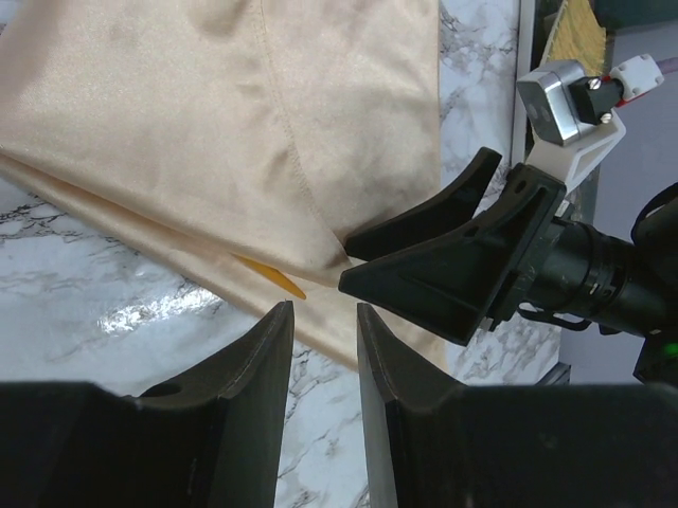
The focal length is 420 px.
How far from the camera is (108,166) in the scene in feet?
0.611

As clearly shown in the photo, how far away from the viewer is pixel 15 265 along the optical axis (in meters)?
0.171

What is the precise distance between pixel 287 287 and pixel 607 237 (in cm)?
20.1

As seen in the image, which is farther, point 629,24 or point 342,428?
point 629,24

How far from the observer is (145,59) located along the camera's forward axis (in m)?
0.192

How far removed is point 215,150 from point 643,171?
26.62 inches

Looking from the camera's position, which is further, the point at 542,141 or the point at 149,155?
the point at 542,141

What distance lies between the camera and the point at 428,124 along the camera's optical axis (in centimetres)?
35.3

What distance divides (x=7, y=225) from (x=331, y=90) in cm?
19.3

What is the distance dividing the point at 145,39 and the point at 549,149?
0.226 meters

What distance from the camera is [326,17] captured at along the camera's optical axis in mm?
260

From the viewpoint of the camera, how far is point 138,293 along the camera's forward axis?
207mm

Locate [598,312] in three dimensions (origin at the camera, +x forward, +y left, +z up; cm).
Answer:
(25.3, -15.7, -3.3)

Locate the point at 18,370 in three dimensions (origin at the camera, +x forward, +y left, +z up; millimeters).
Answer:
(177, 140, -48)

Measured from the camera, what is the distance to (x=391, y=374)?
0.082 metres

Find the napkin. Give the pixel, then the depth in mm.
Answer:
(213, 118), 219 mm

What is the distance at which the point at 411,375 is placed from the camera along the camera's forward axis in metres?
0.082
